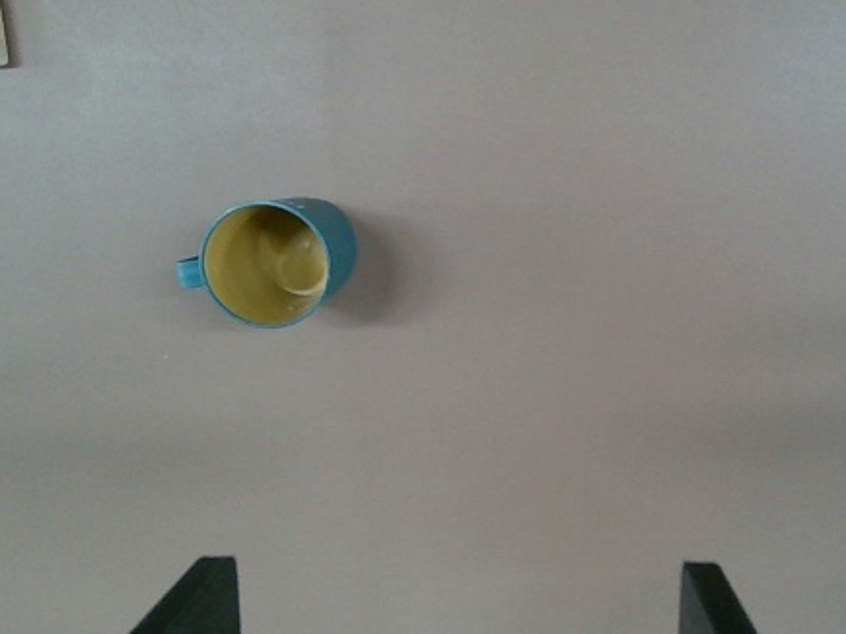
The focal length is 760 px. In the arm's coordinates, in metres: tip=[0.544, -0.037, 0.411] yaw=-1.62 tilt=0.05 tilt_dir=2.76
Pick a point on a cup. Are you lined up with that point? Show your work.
Cup: at (275, 257)
Going straight down, the gripper lands at: (506, 293)
Error right in the picture ≈ -0.174 m
Error up in the picture ≈ 0.028 m
Picture right, in the arm's axes = (cos(yaw), sin(yaw)) = (cos(-1.62), sin(-1.62)) = (-0.049, -0.999)
Picture up, in the arm's axes = (-sin(yaw), cos(yaw)) = (0.999, -0.049)
Move = error right × picture right + error up × picture up = -0.174 × (-0.049, -0.999) + 0.028 × (0.999, -0.049) = (0.036, 0.172) m
Goal = tip + move = (0.544, -0.037) + (0.036, 0.172) = (0.580, 0.135) m
Distance to move = √(0.036² + 0.172²) = 0.176 m
Lined up (within 0.02 m)? 0.176 ≥ 0.02, so no
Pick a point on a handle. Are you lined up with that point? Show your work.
Handle: at (189, 273)
Going straight down, the gripper lands at: (506, 293)
Error right in the picture ≈ -0.204 m
Error up in the picture ≈ 0.027 m
Picture right, in the arm's axes = (cos(yaw), sin(yaw)) = (cos(-1.62), sin(-1.62)) = (-0.049, -0.999)
Picture up, in the arm's axes = (-sin(yaw), cos(yaw)) = (0.999, -0.049)
Move = error right × picture right + error up × picture up = -0.204 × (-0.049, -0.999) + 0.027 × (0.999, -0.049) = (0.037, 0.202) m
Goal = tip + move = (0.544, -0.037) + (0.037, 0.202) = (0.581, 0.165) m
Distance to move = √(0.037² + 0.202²) = 0.205 m
Lined up (within 0.02 m)? 0.205 ≥ 0.02, so no
